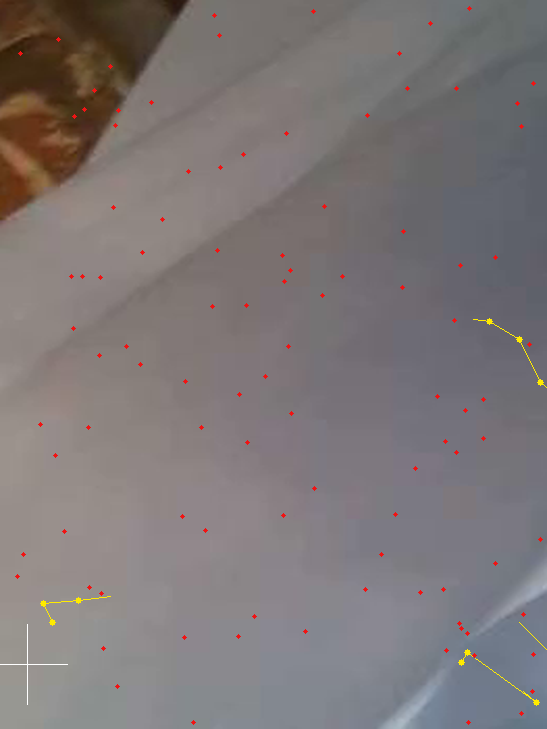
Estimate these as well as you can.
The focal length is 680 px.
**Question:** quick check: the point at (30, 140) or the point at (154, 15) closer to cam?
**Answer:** point at (30, 140)

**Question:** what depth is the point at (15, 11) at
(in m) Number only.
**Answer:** 0.580

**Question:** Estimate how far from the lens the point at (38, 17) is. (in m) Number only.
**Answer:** 0.585

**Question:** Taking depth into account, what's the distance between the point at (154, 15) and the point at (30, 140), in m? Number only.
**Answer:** 0.201

